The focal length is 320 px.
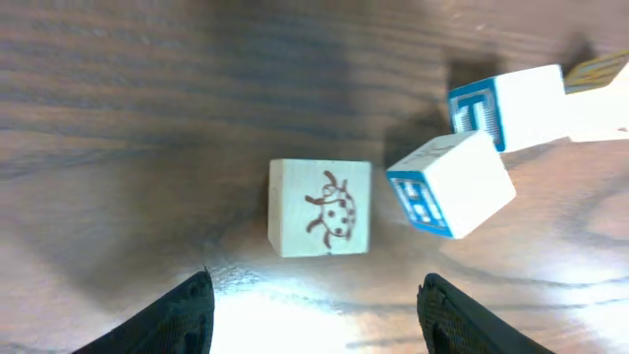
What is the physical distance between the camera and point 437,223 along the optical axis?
0.400 ft

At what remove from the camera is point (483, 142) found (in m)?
0.117

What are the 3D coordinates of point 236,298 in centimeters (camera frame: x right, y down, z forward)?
(-3.2, 4.7, 12.4)

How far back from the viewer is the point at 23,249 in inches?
4.11

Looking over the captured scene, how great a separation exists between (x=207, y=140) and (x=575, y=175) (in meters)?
0.191

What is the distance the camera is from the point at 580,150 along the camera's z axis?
174 millimetres

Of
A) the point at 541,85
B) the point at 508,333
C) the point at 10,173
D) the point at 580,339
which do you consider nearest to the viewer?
the point at 508,333

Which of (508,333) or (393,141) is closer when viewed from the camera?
(508,333)

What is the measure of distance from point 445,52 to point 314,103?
0.226 feet

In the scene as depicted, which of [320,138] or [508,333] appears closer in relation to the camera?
[508,333]

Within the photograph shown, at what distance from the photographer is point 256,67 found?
0.405 feet

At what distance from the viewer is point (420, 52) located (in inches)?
5.65

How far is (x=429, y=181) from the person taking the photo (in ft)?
0.369

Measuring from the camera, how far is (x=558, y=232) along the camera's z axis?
172 mm

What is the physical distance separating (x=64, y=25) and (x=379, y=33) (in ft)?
0.383

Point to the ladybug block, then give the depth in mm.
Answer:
(321,208), 101 mm

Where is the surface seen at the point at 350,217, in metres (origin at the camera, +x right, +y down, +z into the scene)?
(0.011, 0.013, 0.104)

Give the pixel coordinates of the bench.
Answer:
[119, 117]

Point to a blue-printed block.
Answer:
(503, 103)
